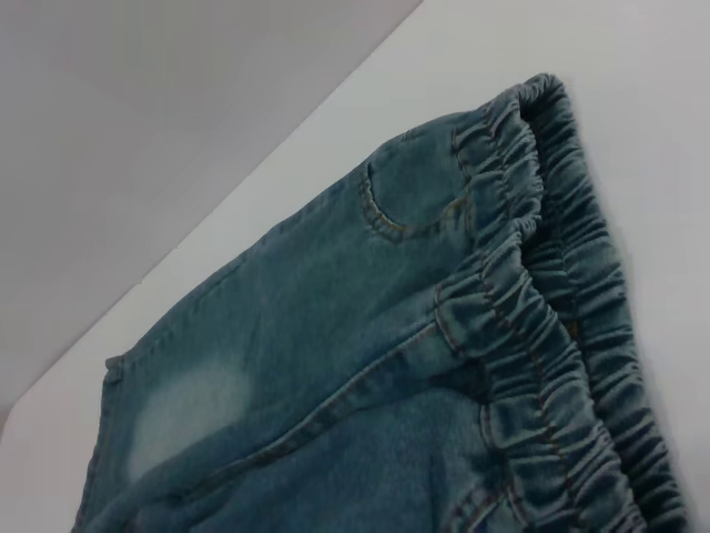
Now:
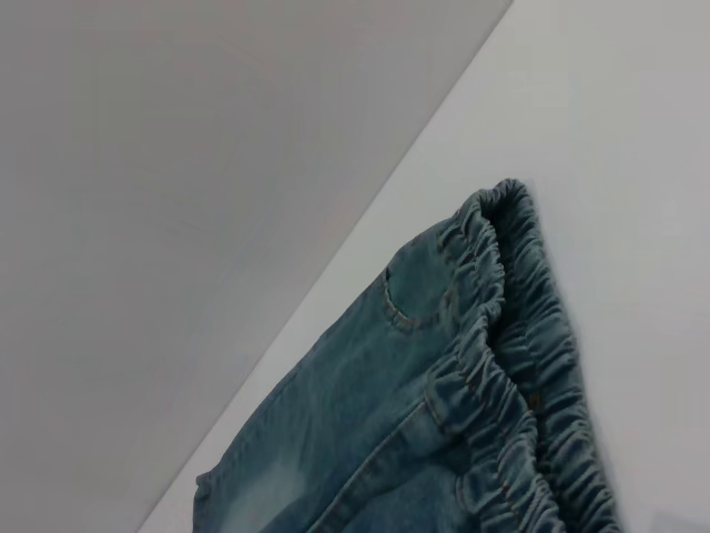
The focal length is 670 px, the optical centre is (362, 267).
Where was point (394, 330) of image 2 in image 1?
[376, 235]
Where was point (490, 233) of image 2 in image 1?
[530, 139]
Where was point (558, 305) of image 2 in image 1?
[605, 228]
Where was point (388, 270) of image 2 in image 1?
[370, 166]
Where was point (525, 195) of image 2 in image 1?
[563, 96]
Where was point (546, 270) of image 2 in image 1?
[591, 187]
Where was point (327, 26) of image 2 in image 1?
out of view
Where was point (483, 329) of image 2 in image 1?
[517, 247]
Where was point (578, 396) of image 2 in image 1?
[629, 336]
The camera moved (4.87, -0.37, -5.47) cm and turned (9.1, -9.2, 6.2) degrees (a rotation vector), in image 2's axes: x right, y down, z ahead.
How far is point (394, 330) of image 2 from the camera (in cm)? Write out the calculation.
Same point in image 1: (376, 235)
Lens distortion: small
Without the rotation = (376, 235) rotated by (-9.1, 9.2, -6.2) degrees = (487, 335)
Disparity in x = 487 - 394 = 93 px
Pixels from centre = 487 - 362 = 125 px
Depth = (focal length × move right - pixels from centre × move ahead) / disparity = (670 × 4.87 - 125 × (-5.47)) / 93 = (3262.9 - (-683.75)) / 93 = 3946.65 / 93 = 42.4 cm
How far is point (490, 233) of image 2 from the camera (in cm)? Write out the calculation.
Same point in image 1: (530, 139)
Lens distortion: small
Without the rotation = (530, 139) rotated by (-9.1, 9.2, -6.2) degrees = (636, 219)
Disparity in x = 636 - 490 = 146 px
Pixels from centre = 636 - 362 = 274 px
Depth = (focal length × move right - pixels from centre × move ahead) / disparity = (670 × 4.87 - 274 × (-5.47)) / 146 = (3262.9 - (-1498.78)) / 146 = 4761.68 / 146 = 32.6 cm
